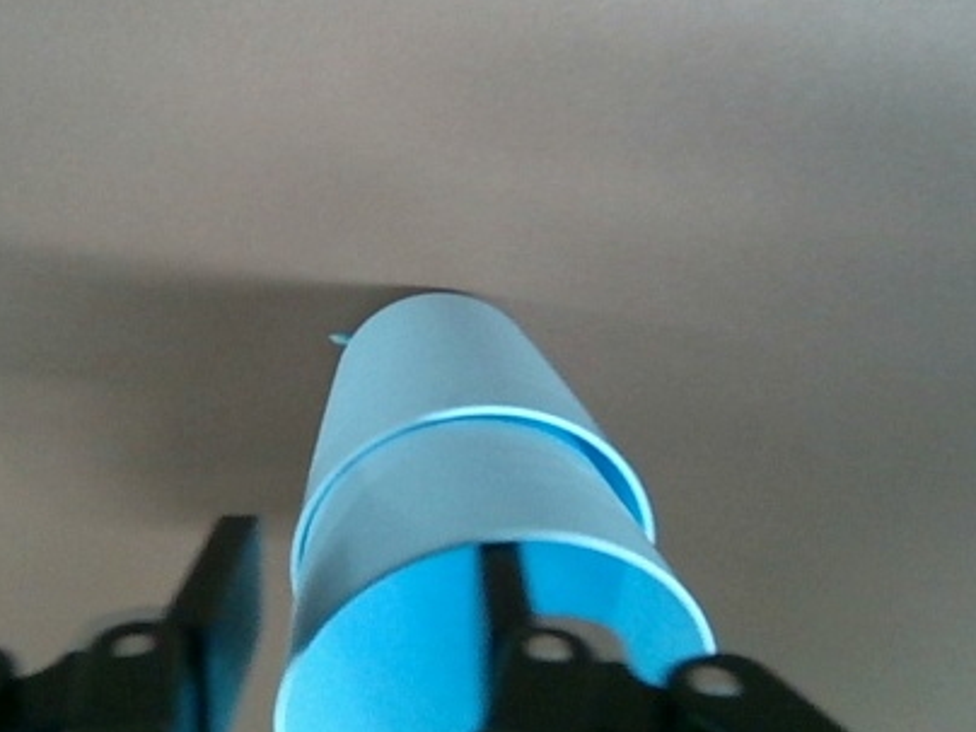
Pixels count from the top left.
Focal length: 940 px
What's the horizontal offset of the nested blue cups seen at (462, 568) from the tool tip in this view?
17 millimetres right
